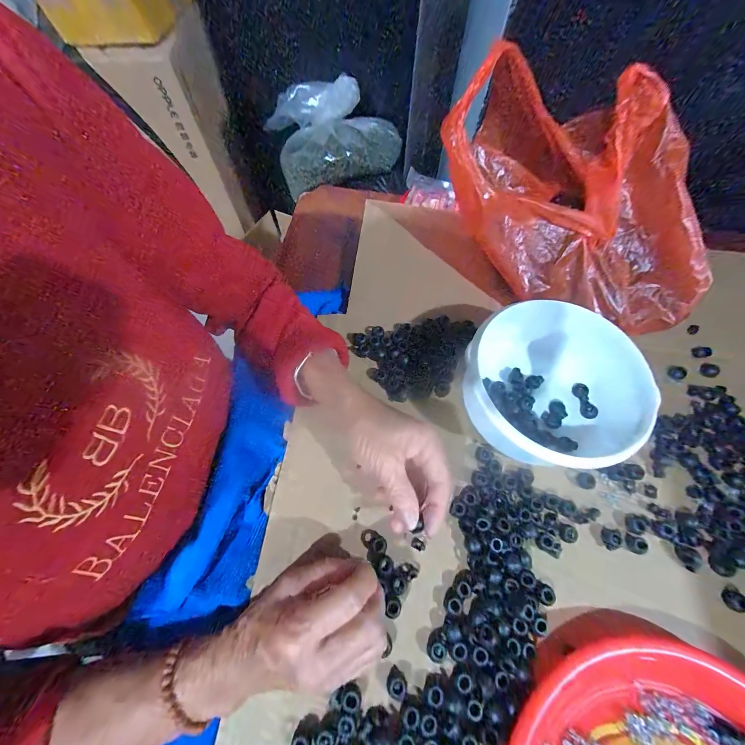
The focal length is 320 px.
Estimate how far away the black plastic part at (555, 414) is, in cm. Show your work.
Endpoints: (563, 403), (546, 427)
Actual span ≈ 3.1 cm
Apparent span = sqrt((563 - 546)^2 + (427 - 403)^2) = 29 px
Distance from the camera = focal length * actual span / apparent span = 320 * 3.1 / 29 = 34.2 cm
